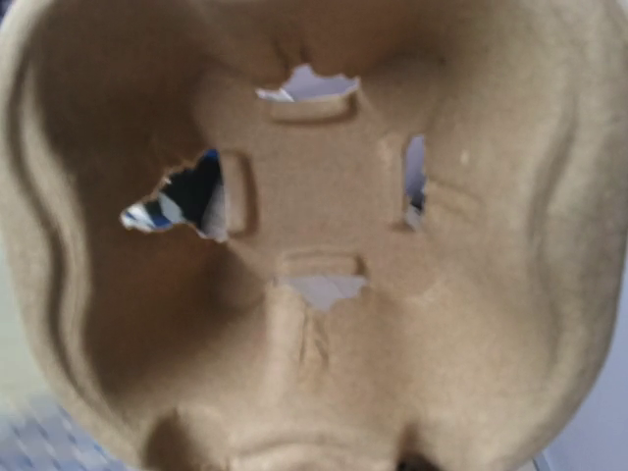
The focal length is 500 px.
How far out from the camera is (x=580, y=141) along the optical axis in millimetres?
62

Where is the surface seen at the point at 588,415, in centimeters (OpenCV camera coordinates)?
(37.4, 24.1, 59.7)

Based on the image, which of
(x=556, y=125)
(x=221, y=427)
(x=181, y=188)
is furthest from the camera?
(x=181, y=188)

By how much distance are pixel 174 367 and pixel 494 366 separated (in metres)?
0.06

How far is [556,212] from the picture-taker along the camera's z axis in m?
0.07

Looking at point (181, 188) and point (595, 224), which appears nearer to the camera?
point (595, 224)

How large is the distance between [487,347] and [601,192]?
3.6 cm

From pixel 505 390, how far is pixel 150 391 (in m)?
0.07

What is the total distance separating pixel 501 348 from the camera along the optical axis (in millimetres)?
84

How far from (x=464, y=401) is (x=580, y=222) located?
0.127 ft

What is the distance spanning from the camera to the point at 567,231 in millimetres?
66

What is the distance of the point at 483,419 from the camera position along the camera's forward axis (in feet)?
0.27

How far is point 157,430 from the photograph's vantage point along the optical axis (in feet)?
0.28

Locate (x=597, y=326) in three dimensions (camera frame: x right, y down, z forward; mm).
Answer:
(44, 14, 70)

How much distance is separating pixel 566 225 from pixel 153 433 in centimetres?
7.8

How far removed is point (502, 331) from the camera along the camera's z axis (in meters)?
0.08

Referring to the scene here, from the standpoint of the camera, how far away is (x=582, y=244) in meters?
0.07

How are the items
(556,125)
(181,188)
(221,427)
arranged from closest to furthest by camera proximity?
(556,125) → (221,427) → (181,188)

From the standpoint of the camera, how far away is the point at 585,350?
72 millimetres

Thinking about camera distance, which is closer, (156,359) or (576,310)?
(576,310)

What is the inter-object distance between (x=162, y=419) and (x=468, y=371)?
0.06m

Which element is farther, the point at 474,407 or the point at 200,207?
the point at 200,207

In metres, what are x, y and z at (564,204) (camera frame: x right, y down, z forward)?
(0.036, -0.004, 0.065)
